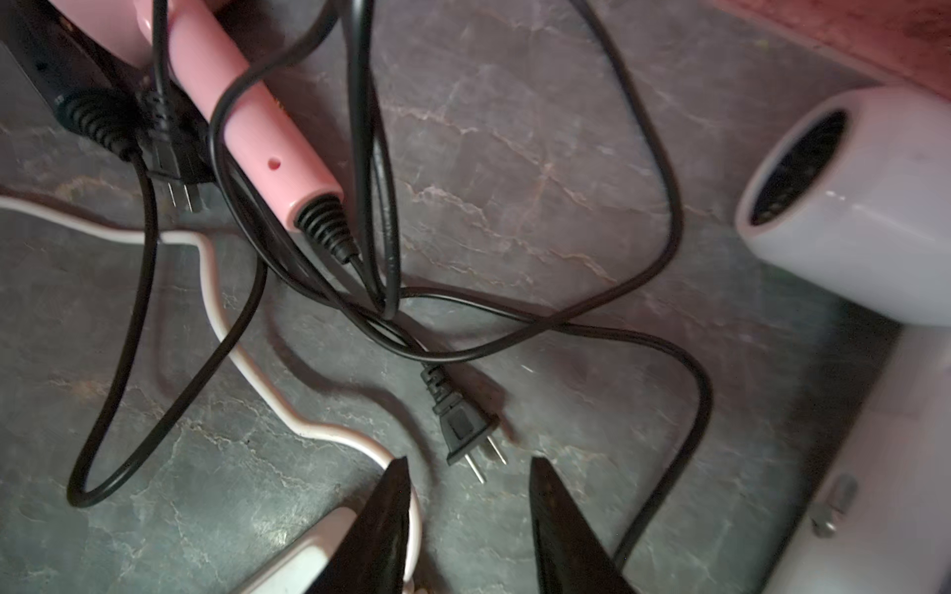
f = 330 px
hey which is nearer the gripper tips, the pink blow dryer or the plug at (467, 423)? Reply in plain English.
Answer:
Comparing distances from the fingertips to the pink blow dryer and to the plug at (467, 423), the shorter one belongs to the plug.
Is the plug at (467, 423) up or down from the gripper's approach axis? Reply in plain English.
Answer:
For pointing at the plug at (467, 423), the required vertical shift in the gripper's own frame is down.
